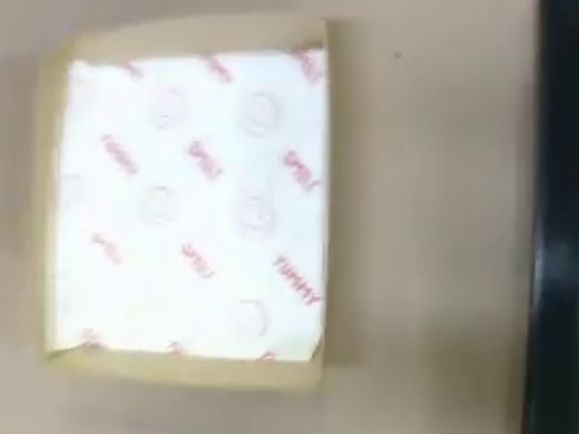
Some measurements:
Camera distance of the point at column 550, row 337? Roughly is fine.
The point at column 550, row 337 is at a depth of 253 millimeters.
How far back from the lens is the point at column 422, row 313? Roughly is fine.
Seen from the camera, the point at column 422, row 313 lies at a depth of 283 millimeters.
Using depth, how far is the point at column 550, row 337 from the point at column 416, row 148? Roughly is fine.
Taking depth into account, the point at column 550, row 337 and the point at column 416, row 148 are 91 millimeters apart.
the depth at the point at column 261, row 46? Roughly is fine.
The camera sees the point at column 261, row 46 at a depth of 306 millimeters.
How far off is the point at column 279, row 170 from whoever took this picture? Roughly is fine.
Relative to the camera, the point at column 279, row 170 sits at a depth of 303 millimeters.
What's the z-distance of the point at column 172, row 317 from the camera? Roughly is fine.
From the viewpoint of this photo, the point at column 172, row 317 is 318 millimeters away.
